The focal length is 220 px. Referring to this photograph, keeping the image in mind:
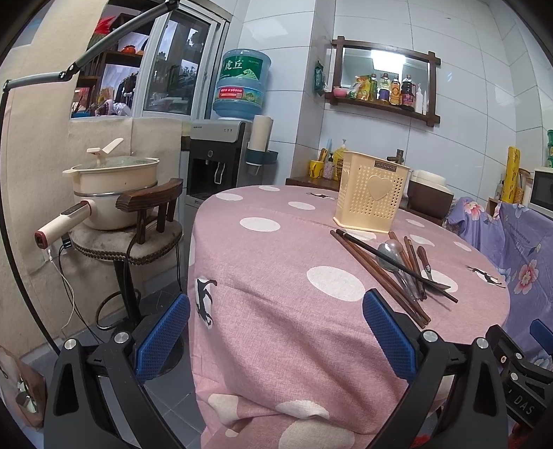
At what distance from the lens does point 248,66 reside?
0.83 meters

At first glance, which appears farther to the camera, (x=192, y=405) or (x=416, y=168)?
(x=416, y=168)

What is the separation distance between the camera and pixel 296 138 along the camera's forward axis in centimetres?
105.0

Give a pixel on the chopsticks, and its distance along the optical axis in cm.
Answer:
(377, 272), 26.0 cm

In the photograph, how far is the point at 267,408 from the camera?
15.6 cm

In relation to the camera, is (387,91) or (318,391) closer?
(318,391)

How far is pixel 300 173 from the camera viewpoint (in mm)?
1225

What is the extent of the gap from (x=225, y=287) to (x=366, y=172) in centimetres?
33.2

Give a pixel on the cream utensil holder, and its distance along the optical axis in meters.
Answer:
(372, 191), 0.400 meters

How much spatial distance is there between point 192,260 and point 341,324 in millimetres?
226

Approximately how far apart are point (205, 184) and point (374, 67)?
1.34 meters

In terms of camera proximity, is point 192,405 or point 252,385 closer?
point 252,385

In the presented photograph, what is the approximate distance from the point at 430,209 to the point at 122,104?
148.0 centimetres

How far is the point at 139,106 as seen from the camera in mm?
711

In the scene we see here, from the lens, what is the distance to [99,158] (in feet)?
1.30

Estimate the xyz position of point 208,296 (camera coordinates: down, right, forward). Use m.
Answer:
(0.079, -0.076, 0.220)

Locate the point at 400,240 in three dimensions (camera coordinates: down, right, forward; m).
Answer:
(0.032, 0.265, 0.404)

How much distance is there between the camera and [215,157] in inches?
37.65

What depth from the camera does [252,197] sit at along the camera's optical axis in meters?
0.55
